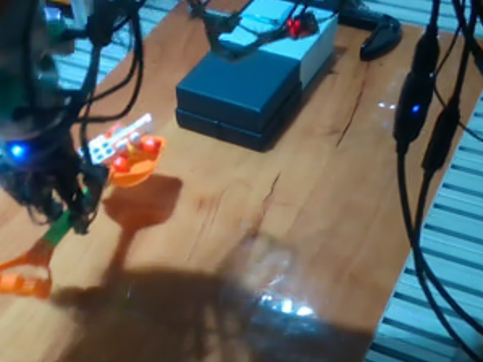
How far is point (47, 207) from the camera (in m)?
0.85
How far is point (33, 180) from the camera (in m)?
0.80
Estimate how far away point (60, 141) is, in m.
0.75
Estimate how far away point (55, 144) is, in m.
0.75
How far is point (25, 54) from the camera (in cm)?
65.0
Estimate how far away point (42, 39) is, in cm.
66.2
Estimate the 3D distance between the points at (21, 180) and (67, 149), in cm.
10.2
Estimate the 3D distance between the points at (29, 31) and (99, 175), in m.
0.19
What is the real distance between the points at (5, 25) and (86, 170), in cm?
20.0
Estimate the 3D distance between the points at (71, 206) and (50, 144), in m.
0.10
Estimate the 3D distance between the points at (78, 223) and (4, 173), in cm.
9.8
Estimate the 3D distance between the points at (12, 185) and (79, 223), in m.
0.09
